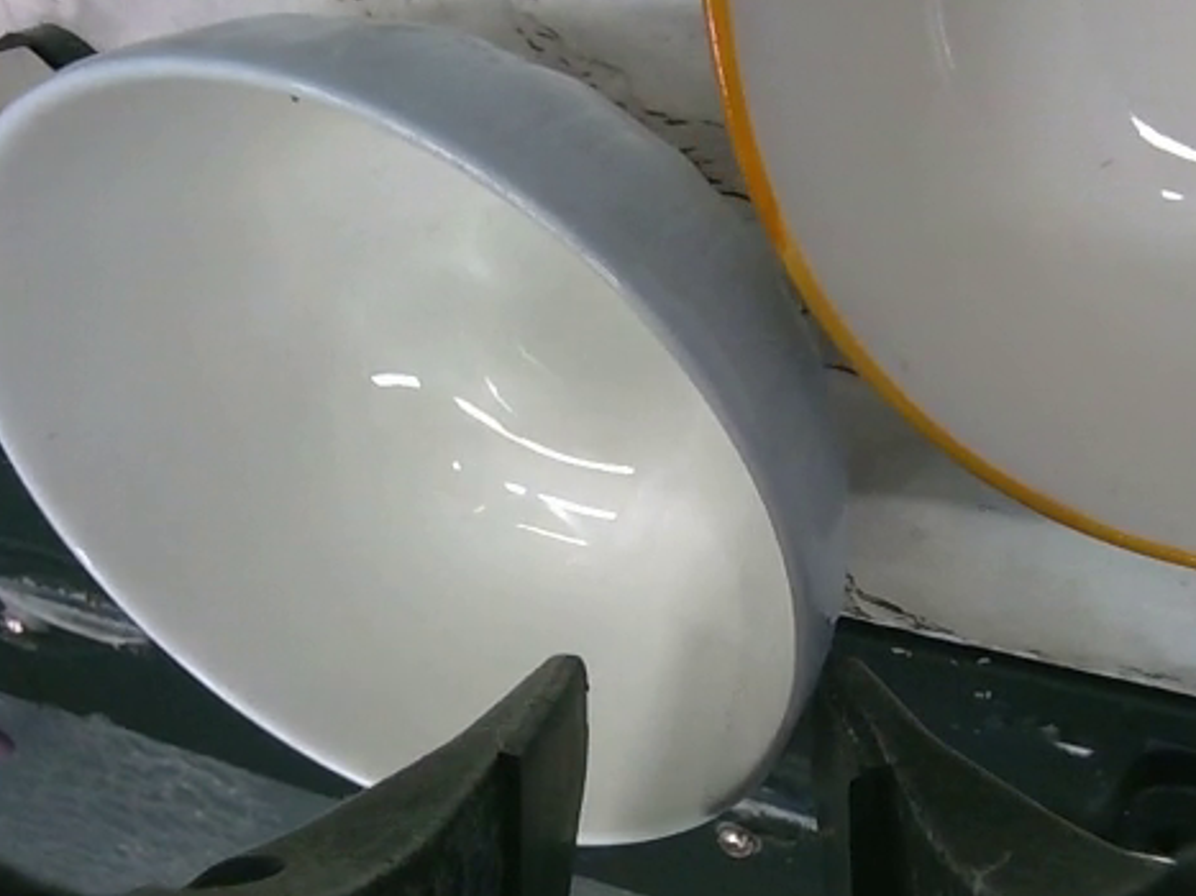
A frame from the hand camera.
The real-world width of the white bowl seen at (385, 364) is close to 10.6 centimetres.
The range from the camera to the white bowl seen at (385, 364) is 17.4 centimetres.
